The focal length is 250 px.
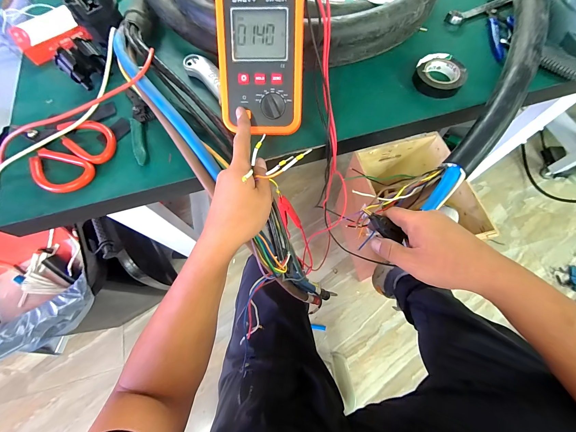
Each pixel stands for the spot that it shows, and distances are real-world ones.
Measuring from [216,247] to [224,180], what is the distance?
0.07 metres

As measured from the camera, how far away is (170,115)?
0.33 metres

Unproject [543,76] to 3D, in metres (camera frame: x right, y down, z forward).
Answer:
(0.418, -0.228, 0.405)

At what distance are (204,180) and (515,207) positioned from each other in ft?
5.09

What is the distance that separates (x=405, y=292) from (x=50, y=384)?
1.47 meters

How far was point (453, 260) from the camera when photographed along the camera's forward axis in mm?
233

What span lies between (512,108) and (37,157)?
670 millimetres

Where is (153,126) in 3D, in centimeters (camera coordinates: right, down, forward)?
(-20.8, -13.8, 38.2)

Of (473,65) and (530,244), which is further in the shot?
(530,244)

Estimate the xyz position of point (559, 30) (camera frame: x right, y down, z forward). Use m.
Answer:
(0.458, -0.312, 0.416)

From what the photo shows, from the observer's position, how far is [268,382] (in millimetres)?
422

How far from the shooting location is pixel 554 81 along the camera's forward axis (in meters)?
0.39

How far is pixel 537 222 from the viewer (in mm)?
1182

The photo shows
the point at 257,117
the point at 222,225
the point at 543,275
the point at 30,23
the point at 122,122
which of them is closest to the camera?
the point at 222,225

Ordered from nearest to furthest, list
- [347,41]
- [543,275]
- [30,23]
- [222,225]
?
1. [222,225]
2. [347,41]
3. [30,23]
4. [543,275]

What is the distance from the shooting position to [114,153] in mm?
358

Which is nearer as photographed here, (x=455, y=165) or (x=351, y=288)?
(x=455, y=165)

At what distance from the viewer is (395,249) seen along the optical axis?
271 millimetres

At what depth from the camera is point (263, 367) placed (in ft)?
1.45

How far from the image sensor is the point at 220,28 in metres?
0.28

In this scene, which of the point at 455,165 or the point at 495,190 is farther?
the point at 495,190

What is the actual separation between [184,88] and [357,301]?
1.00 meters

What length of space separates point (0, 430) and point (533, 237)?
2474 mm
